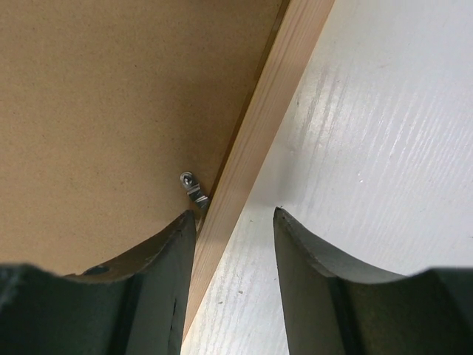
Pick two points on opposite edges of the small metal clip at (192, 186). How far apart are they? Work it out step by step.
Real size ≈ 2.2 cm
Opposite edges: (183, 172), (206, 209)
Apparent size = √((206 - 183)² + (209 - 172)²) = 44 px
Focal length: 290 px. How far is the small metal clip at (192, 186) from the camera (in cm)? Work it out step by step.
Depth = focal length · real size / apparent size = 290 · 2.2 / 44 = 14.5 cm
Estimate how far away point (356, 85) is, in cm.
13.1
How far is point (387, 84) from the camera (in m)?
0.130
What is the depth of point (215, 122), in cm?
13.5
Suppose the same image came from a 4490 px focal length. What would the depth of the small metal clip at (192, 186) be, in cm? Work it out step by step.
Depth = focal length · real size / apparent size = 4490 · 2.2 / 44 = 224.5 cm
